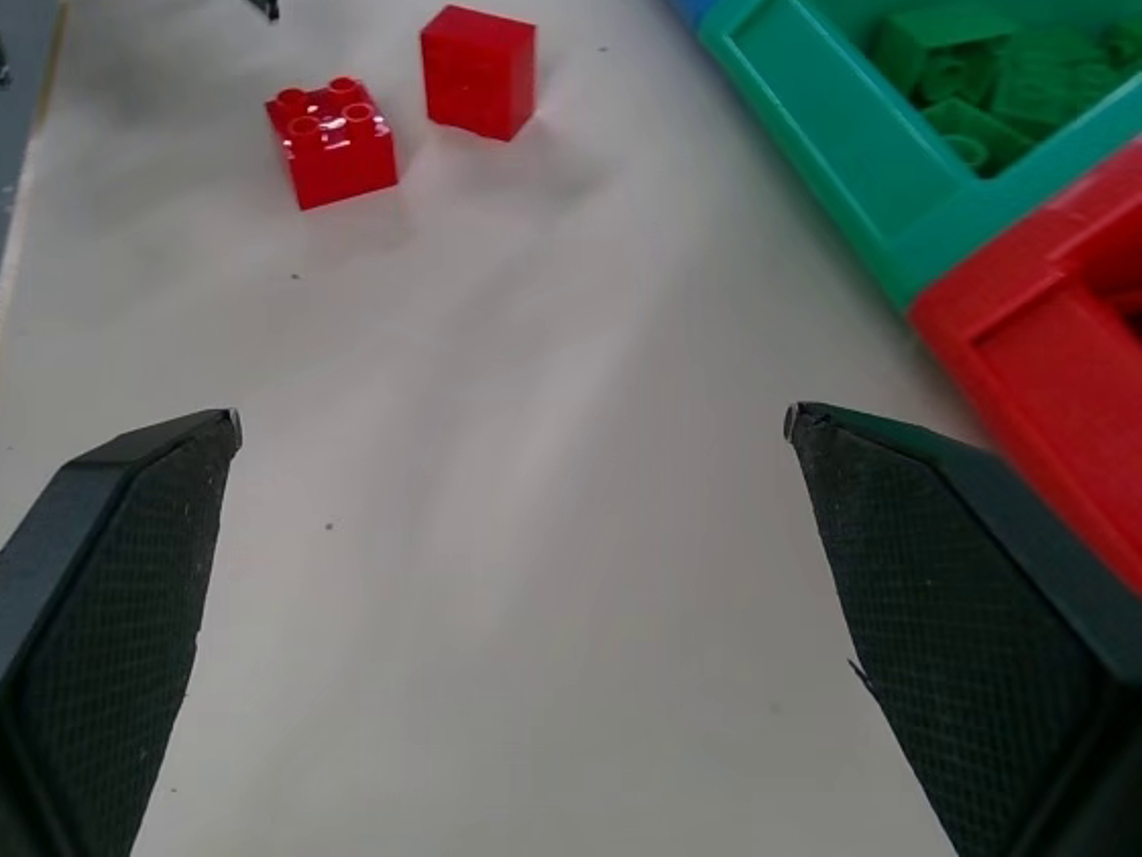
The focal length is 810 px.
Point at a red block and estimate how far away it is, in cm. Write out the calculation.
Pixel: (479, 58)
Edge pixels: (475, 130), (478, 12)
Size in pixels = √((478 − 475)² + (130 − 12)²) = 118 px
Real size ≈ 3.6 cm
Distance from the camera = focal length × real size / size in pixels = 810 × 3.6 / 118 = 24.7 cm
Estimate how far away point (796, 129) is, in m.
0.211
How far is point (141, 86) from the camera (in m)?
0.297
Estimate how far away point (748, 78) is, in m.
0.227
